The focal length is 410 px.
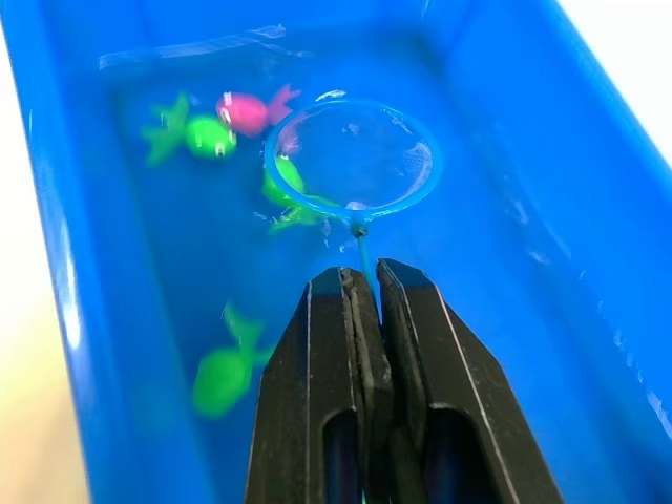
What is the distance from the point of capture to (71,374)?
8.9 centimetres

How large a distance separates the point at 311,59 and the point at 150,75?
7.8 cm

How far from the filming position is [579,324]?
0.175 metres

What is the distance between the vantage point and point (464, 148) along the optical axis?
20.6 centimetres

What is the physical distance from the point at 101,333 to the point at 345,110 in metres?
0.122

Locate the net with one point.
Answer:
(354, 158)

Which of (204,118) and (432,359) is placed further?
(204,118)

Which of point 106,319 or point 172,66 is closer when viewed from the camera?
point 106,319

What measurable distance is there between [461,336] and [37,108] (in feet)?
0.404

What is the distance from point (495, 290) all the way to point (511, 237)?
0.028m

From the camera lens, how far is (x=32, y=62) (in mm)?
116

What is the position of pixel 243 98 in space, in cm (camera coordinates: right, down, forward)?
(-4.3, -6.9, 18.9)

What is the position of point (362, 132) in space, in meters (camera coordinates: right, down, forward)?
(0.011, -0.050, 0.178)

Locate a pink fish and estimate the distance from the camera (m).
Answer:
(248, 111), 0.185 m

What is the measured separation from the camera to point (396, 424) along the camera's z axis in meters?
0.062

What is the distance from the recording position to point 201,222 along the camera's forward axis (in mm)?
169

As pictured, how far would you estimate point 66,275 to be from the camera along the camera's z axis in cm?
9.6

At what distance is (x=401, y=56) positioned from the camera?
0.721ft

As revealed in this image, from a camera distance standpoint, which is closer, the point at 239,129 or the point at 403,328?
the point at 403,328
